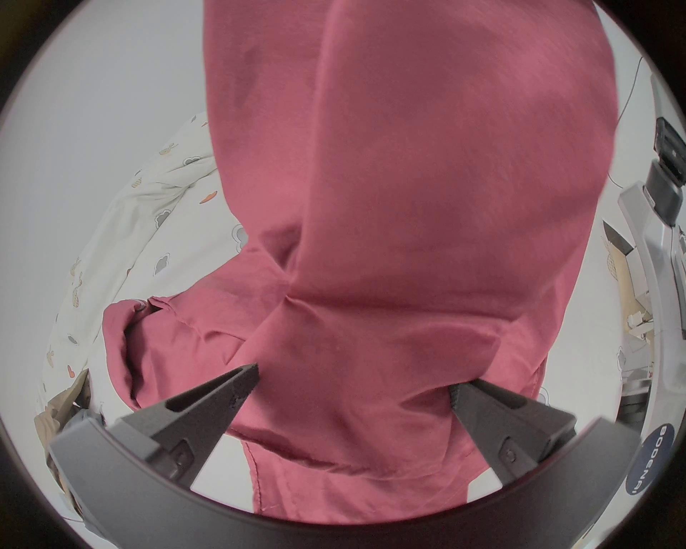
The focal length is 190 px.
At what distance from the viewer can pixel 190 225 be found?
0.255 metres

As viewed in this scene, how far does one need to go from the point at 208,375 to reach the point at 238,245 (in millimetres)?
150

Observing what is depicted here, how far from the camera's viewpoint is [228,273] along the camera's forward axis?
16.5 cm

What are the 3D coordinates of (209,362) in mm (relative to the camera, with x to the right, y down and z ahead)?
(-113, 73, 126)

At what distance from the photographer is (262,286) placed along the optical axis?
0.494 feet

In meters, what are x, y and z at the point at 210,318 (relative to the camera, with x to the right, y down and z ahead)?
(-0.113, 0.037, 0.135)

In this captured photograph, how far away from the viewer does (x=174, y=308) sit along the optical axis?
0.148 metres

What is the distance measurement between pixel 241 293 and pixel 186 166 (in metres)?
0.384

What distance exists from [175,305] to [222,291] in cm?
6.7

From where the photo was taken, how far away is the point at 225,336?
5.06 inches

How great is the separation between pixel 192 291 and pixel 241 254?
6.6 centimetres

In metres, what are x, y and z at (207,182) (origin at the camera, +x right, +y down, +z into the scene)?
(-0.288, -0.198, 0.315)

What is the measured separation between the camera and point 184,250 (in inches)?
9.04

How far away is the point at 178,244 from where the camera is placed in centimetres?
24.1

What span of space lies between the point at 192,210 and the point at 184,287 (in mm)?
175

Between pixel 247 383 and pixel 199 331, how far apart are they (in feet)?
0.334

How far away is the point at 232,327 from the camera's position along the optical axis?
12.7cm

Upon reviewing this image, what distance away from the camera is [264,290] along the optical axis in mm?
147
